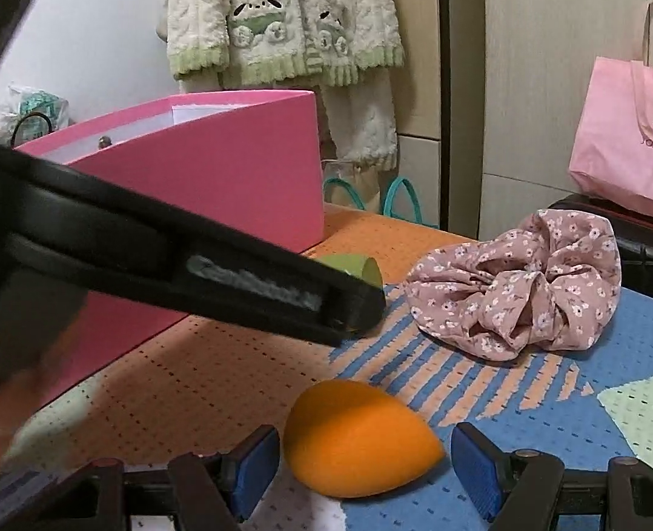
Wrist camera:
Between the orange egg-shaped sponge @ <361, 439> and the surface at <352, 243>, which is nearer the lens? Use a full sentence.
Of the surface at <352, 243> and the orange egg-shaped sponge @ <361, 439>, nearest the camera position is the orange egg-shaped sponge @ <361, 439>.
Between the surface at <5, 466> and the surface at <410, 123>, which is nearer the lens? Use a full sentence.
Of the surface at <410, 123> and the surface at <5, 466>, nearest the camera position is the surface at <5, 466>.
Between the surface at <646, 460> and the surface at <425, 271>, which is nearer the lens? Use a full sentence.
Of the surface at <425, 271> and the surface at <646, 460>, nearest the camera position is the surface at <646, 460>.
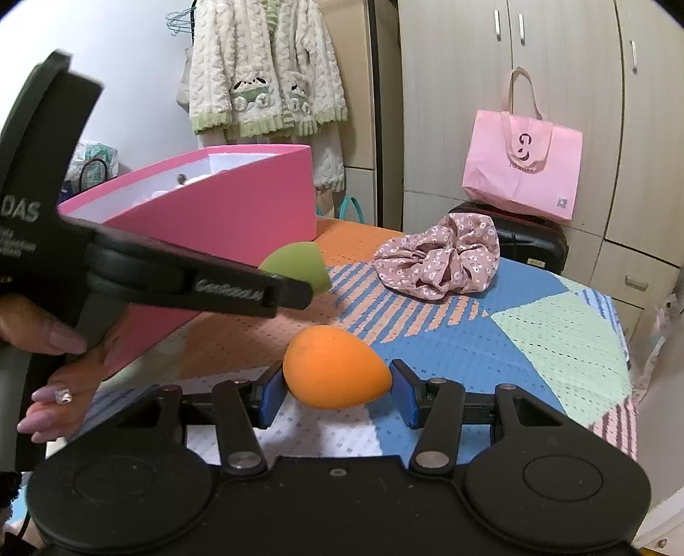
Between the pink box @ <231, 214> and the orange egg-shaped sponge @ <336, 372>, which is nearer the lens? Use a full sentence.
Of the orange egg-shaped sponge @ <336, 372> and the pink box @ <231, 214>, nearest the camera position is the orange egg-shaped sponge.
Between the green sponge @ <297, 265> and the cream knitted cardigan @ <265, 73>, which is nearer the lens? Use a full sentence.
Of the cream knitted cardigan @ <265, 73> and the green sponge @ <297, 265>, nearest the camera position is the green sponge.
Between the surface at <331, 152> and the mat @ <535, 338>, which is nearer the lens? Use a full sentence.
Of the mat @ <535, 338> and the surface at <331, 152>, nearest the camera position is the mat @ <535, 338>.
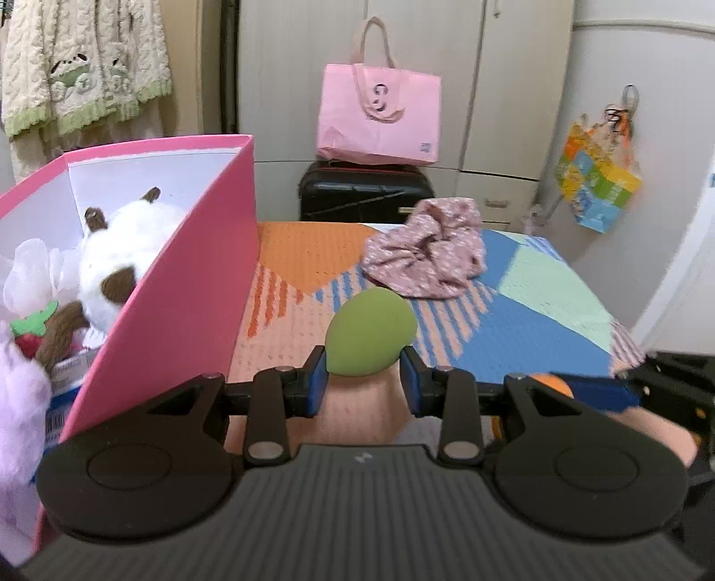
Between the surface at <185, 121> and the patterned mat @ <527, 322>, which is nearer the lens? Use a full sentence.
Of the patterned mat @ <527, 322> and the surface at <185, 121>, nearest the camera position is the patterned mat @ <527, 322>.
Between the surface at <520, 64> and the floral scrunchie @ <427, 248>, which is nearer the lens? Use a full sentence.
Of the floral scrunchie @ <427, 248> and the surface at <520, 64>, nearest the camera position is the floral scrunchie @ <427, 248>.
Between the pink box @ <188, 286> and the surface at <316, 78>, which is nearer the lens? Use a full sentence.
Of the surface at <316, 78> and the pink box @ <188, 286>, nearest the camera position is the pink box @ <188, 286>.
